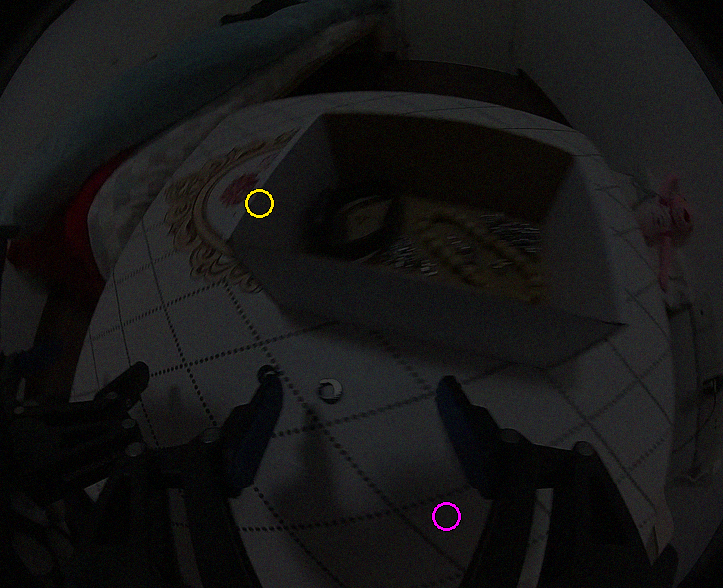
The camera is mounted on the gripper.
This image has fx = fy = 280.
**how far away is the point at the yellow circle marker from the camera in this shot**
125 mm

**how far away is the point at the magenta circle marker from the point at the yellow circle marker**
189 mm

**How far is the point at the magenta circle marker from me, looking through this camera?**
112 mm

